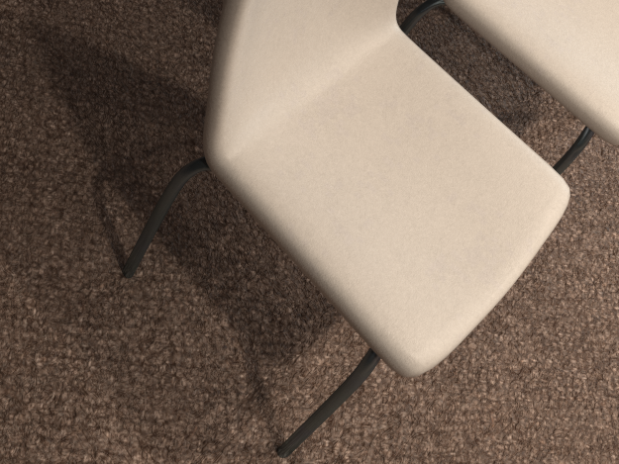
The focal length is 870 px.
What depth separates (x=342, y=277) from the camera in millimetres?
1224

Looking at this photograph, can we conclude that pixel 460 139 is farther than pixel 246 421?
No

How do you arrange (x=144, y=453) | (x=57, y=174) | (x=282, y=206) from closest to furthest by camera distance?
(x=282, y=206)
(x=144, y=453)
(x=57, y=174)

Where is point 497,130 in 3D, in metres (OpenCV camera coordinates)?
(0.31, -0.16, 1.42)

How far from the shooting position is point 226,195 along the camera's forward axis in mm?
1760

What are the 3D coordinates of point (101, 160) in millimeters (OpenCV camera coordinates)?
(-406, -138, 1707)

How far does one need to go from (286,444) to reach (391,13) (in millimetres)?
737

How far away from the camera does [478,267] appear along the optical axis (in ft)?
4.31

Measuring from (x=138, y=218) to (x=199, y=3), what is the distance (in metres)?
0.56

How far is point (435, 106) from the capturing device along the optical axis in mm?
1407

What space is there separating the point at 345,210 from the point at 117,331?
0.53 meters

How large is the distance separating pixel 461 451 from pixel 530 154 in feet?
1.93

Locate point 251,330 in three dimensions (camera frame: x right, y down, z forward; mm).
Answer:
(-107, 175, 1663)

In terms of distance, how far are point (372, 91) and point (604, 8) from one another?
59 cm

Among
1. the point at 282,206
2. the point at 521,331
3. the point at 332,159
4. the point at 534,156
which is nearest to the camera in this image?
the point at 282,206

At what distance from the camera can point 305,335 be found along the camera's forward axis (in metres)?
1.69

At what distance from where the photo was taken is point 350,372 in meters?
1.69

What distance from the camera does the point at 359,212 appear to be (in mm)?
1289

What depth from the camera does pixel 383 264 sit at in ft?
4.12

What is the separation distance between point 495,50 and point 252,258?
34.7 inches

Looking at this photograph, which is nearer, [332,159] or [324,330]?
[332,159]

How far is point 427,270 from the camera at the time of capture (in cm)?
128

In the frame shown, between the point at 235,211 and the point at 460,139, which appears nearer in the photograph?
the point at 460,139
